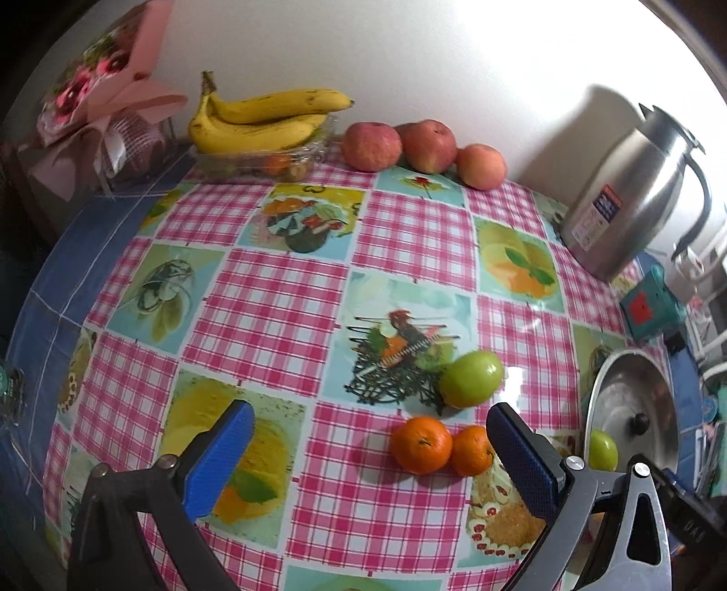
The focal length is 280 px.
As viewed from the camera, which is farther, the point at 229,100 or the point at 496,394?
the point at 229,100

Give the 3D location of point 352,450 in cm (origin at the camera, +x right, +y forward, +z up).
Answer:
(-1.1, 18.5, -9.3)

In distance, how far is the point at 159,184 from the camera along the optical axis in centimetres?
31.2

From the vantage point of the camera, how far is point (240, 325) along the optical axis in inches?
8.65

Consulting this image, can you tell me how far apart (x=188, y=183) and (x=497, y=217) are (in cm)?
43.7

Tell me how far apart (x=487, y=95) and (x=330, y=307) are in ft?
1.21

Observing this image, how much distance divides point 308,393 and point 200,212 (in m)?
0.26

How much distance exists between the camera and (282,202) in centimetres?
29.2

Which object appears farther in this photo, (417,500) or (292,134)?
(292,134)

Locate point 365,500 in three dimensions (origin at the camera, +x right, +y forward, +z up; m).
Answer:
(-0.002, 0.168, -0.127)

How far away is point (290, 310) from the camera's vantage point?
0.759 ft

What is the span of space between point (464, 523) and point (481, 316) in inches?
7.20

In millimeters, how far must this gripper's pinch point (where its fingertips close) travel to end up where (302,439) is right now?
88

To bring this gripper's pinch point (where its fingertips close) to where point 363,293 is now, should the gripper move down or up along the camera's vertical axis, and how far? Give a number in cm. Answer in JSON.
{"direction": "up", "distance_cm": 5.8}

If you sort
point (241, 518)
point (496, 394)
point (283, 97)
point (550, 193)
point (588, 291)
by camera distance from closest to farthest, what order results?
1. point (241, 518)
2. point (496, 394)
3. point (283, 97)
4. point (588, 291)
5. point (550, 193)

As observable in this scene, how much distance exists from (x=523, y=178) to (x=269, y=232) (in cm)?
40.2

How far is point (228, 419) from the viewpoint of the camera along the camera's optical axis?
0.09m

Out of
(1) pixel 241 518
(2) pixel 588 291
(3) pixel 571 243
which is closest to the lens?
(1) pixel 241 518

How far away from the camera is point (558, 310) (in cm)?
26.0

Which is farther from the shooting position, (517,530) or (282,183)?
(282,183)

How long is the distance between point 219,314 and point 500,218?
34.4cm

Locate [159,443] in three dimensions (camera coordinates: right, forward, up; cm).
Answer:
(-17.0, 16.3, -10.0)

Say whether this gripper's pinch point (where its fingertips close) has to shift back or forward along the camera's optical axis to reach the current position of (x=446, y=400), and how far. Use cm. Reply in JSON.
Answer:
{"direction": "forward", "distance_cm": 6.0}

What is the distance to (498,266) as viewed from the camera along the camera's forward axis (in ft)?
0.91

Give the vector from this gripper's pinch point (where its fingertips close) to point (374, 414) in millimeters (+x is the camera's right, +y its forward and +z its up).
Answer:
(4, 68, -35)

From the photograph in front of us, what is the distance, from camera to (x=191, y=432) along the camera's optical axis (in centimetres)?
17.3

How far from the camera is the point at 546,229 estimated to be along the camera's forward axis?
12.99 inches
